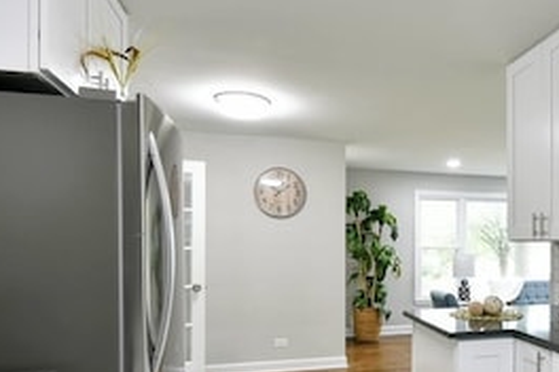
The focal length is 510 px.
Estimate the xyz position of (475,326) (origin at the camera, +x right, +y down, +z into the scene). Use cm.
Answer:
(96, 69, 229)

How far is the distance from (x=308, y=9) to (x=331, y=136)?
2.90 meters

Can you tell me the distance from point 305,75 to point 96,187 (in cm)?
197

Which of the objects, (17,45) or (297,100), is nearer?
(17,45)

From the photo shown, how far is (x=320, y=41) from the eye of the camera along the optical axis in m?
2.92

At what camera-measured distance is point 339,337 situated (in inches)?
214

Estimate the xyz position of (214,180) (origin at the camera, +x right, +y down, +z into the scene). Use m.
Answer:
(-0.56, -0.02, 5.55)

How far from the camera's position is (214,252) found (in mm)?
5497

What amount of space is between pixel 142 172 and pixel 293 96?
7.56ft

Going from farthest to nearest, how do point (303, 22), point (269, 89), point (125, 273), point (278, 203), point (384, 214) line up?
point (384, 214) → point (278, 203) → point (269, 89) → point (303, 22) → point (125, 273)

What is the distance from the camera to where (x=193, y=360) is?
4.82 m

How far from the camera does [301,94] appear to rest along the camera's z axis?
395cm

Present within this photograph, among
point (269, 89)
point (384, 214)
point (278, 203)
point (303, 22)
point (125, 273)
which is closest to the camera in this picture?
point (125, 273)

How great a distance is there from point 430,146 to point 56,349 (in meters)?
4.61

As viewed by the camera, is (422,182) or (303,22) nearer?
(303,22)

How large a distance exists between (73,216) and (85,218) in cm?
4

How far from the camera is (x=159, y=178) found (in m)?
1.97

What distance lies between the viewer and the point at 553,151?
235 cm

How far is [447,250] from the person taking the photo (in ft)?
24.6

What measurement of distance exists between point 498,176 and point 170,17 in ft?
19.9

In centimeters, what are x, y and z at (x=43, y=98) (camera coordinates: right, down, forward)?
(-68, -25, 186)

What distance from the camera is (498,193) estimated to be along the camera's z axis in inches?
298

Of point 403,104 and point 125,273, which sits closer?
point 125,273
